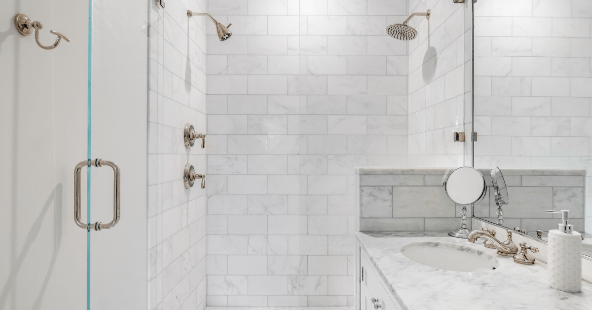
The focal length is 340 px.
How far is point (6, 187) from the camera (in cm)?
87.4
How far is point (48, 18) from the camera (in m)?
0.97
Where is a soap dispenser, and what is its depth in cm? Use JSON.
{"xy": [565, 256], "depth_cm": 80.4}
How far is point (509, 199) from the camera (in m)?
1.19
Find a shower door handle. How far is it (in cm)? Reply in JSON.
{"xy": [115, 195], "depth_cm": 105.6}
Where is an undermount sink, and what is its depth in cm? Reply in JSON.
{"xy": [450, 256], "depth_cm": 118.7}
